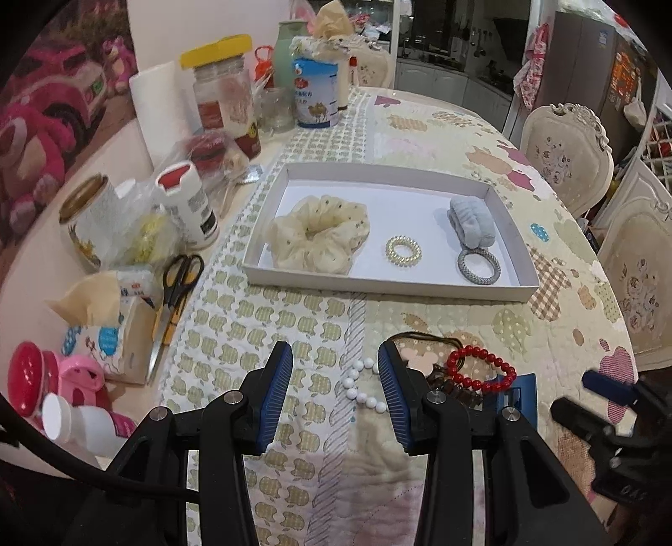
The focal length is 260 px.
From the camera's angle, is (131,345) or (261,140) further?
(261,140)

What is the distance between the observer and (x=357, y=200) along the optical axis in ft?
1.156

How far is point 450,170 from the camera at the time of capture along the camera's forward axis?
42.2 centimetres

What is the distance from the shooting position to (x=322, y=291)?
269 mm

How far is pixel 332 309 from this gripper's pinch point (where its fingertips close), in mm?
127

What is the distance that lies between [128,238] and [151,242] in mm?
33

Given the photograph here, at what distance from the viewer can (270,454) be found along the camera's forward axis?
17.6 centimetres

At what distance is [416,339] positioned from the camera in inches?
9.36

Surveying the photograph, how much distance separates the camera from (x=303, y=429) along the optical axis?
19.0 centimetres

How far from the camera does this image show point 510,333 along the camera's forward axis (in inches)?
9.31

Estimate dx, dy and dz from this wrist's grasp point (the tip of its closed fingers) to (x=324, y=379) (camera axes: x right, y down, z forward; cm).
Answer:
(-1.0, 5.1, 8.6)

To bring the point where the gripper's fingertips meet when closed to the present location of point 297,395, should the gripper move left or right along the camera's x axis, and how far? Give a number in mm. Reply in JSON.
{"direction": "left", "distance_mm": 33}

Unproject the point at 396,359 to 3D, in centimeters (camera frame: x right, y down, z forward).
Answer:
(2.5, 3.2, 10.3)

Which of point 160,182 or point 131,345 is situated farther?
point 160,182

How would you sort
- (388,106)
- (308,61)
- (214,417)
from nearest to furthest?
(214,417) < (308,61) < (388,106)

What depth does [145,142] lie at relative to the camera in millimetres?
300

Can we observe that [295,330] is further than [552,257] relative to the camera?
No

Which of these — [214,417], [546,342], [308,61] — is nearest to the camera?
[214,417]

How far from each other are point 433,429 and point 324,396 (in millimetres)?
158

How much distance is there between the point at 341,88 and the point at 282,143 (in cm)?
26.3

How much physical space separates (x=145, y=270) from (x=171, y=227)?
0.220ft

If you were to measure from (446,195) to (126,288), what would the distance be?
0.462 metres

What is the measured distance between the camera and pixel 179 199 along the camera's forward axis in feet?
0.791

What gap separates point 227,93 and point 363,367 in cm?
45.1

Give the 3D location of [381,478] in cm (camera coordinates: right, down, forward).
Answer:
(3.7, 16.0, 16.5)

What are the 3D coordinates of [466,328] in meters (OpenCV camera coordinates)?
(0.137, 0.048, 0.243)

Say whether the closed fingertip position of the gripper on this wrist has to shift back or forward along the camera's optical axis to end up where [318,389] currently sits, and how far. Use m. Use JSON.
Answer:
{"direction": "forward", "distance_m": 0.081}
